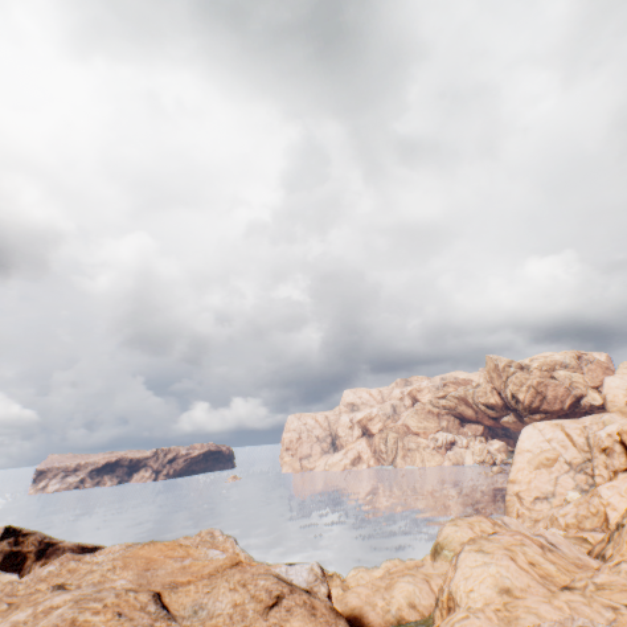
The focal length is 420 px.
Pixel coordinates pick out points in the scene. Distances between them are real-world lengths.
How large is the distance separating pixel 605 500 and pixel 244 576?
63.2 metres

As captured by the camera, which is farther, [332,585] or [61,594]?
[332,585]

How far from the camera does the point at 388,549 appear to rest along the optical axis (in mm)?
78863

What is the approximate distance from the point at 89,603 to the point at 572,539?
48.7m

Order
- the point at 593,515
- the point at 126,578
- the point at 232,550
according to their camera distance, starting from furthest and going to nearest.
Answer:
the point at 593,515 → the point at 232,550 → the point at 126,578

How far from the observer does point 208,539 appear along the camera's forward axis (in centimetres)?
6716

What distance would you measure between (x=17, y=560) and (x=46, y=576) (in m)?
37.6

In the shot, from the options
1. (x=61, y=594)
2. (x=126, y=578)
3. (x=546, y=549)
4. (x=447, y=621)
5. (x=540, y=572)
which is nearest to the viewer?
(x=447, y=621)

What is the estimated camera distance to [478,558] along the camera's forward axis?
3163 centimetres

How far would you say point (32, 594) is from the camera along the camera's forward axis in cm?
4086

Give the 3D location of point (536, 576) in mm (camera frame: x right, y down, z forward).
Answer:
(15220, 17800, 29545)

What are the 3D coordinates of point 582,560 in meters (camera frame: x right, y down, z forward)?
(21.66, 19.71, 34.73)

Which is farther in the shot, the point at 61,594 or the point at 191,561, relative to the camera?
the point at 191,561

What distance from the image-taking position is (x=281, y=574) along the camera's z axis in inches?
1396

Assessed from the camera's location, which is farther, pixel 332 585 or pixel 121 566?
pixel 332 585

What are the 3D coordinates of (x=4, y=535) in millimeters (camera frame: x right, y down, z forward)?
(-53046, 37865, 75202)

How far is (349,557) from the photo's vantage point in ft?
250

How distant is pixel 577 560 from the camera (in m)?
34.5

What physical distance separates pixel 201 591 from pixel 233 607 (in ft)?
10.1

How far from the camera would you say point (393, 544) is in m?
81.8

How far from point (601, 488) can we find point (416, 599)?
161ft

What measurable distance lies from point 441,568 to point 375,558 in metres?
33.5

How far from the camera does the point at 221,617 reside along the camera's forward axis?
31.3 meters
